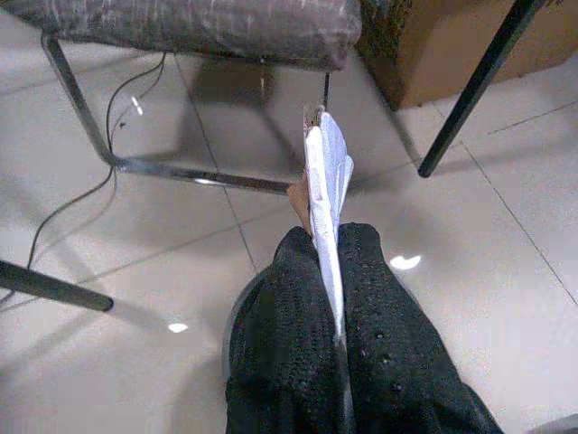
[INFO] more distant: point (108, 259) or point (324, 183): point (108, 259)
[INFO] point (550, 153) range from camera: 89 centimetres
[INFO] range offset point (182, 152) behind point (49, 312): 15 centimetres
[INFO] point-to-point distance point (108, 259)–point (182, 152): 29 centimetres
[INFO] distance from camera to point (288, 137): 89 centimetres
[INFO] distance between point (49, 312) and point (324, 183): 82 centimetres
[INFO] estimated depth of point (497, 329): 73 centimetres
